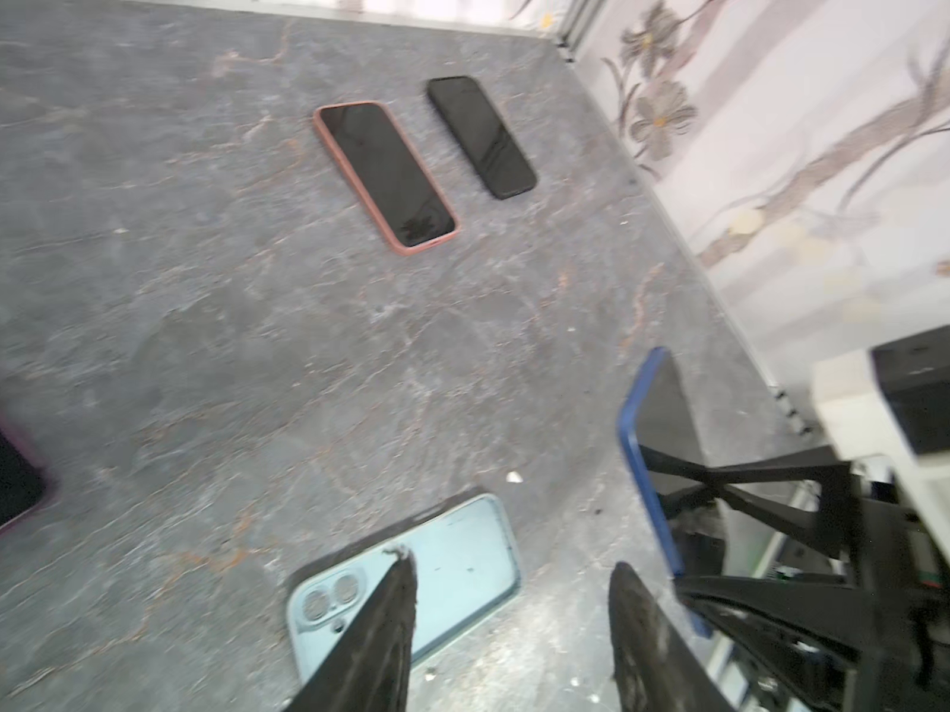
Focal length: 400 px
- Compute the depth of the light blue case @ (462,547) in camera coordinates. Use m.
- Somewhere near 0.296 meters.
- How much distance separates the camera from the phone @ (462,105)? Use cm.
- It's about 45.6 centimeters away.
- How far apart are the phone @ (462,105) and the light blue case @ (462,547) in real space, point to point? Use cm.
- It's about 43.1 centimeters.
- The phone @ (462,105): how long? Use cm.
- close to 15.2 centimeters
